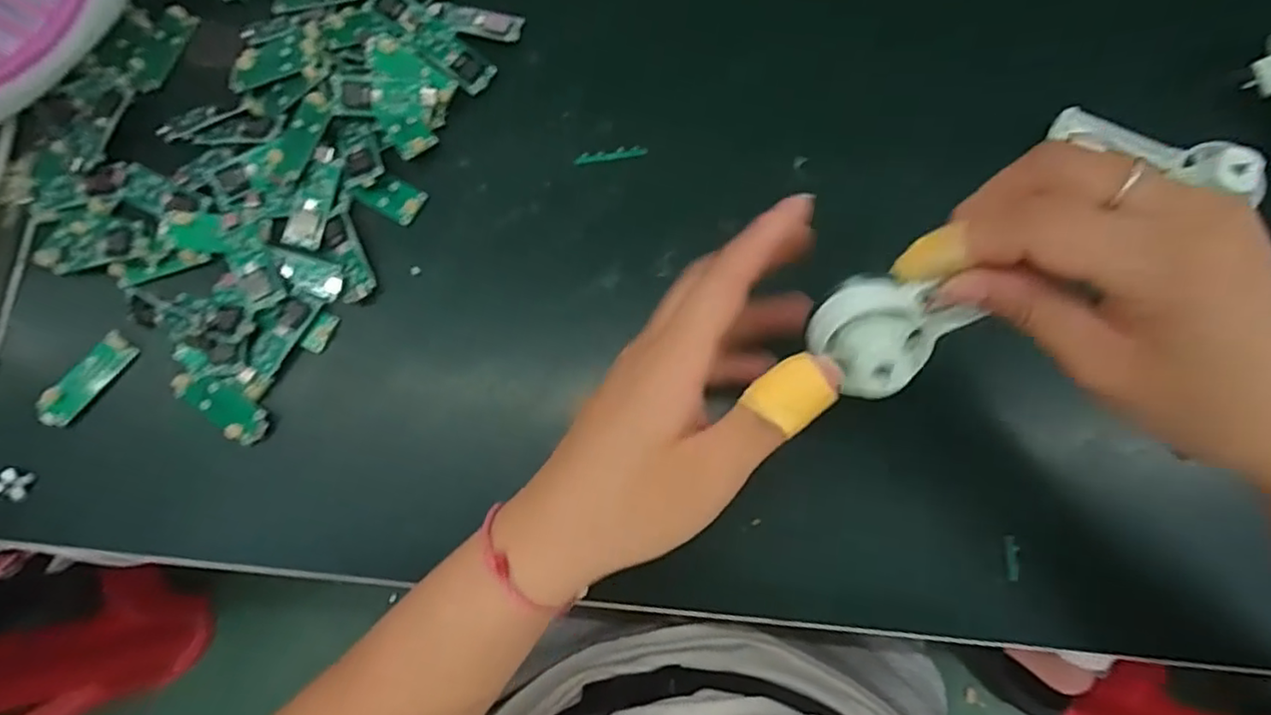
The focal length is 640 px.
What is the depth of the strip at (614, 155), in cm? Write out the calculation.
Opposite edges: (573, 160), (648, 149)
Physical size: about 3.9 cm
Size in pixels = sqrt((648 - 573)^2 + (160 - 149)^2) = 76 px
Distance from the camera = focal length * physical size / size in pixels = 640 * 3.9 / 76 = 32.8 cm
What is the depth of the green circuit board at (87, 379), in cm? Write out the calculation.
Opposite edges: (40, 423), (126, 339)
Physical size: about 5.9 cm
Size in pixels = sqrt((126 - 40)^2 + (423 - 339)^2) = 120 px
Distance from the camera = focal length * physical size / size in pixels = 640 * 5.9 / 120 = 31.5 cm
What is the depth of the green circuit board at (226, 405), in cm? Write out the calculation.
Opposite edges: (180, 373), (261, 440)
Physical size: about 5.1 cm
Size in pixels = sqrt((261 - 180)^2 + (440 - 373)^2) = 105 px
Distance from the camera = focal length * physical size / size in pixels = 640 * 5.1 / 105 = 31.1 cm
